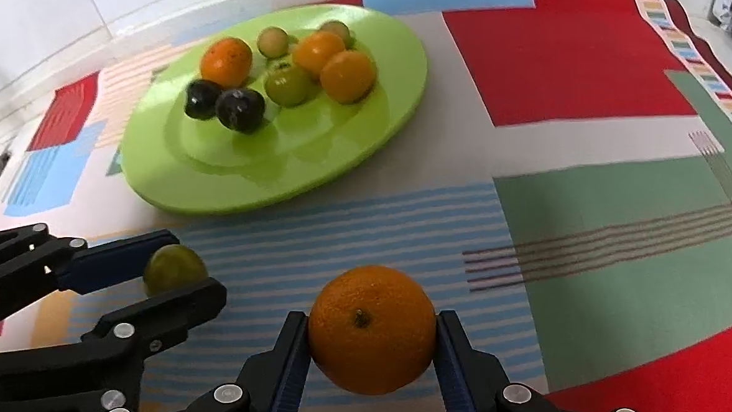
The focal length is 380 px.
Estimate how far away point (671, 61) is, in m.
0.240
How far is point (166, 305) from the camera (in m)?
0.117
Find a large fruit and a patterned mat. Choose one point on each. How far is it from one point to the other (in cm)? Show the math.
Large fruit: at (372, 329), depth ≈ 9.6 cm
Patterned mat: at (584, 189), depth ≈ 18.1 cm
Gap in the image plane ≈ 12.1 cm
Depth gap = 18.1 - 9.6 = 8.5 cm
Total distance = sqrt(gap in the image plane^2 + depth gap^2) = sqrt(12.1^2 + 8.5^2) = 14.8 cm
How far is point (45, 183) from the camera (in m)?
0.256
